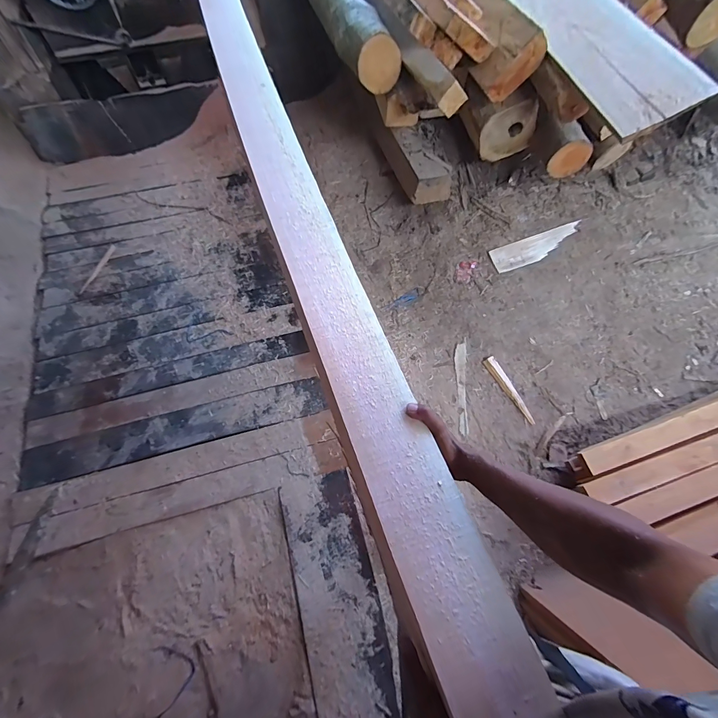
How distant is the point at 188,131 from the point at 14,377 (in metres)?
1.68

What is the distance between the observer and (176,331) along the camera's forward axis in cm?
168.1

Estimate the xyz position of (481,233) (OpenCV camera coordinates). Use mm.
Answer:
(638, -654, 1876)

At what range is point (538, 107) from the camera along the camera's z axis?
149.3cm

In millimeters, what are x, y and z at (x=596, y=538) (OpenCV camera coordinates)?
(270, 204, 408)

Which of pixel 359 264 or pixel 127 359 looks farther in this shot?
pixel 359 264

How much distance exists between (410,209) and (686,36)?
1.24 m

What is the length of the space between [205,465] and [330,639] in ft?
2.47

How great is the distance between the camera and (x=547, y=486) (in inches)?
18.51

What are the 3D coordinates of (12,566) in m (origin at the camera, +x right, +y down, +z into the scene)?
(-1.213, 0.726, 1.257)

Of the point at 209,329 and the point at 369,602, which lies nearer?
the point at 369,602

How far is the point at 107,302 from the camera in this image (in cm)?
174.0

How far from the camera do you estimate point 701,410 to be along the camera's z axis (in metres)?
1.28

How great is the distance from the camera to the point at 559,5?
1331mm

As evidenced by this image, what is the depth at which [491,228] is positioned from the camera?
187.5 cm

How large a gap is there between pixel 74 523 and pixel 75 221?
1595 mm

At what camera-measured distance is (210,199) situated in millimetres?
2072

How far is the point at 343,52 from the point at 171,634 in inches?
88.83

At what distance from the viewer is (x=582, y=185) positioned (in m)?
1.84

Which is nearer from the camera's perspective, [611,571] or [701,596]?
[701,596]

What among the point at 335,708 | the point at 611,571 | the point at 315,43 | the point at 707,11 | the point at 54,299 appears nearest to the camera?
the point at 611,571

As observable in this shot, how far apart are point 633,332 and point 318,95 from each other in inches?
86.47

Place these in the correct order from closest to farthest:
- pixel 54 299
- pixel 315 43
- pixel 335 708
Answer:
pixel 335 708
pixel 54 299
pixel 315 43
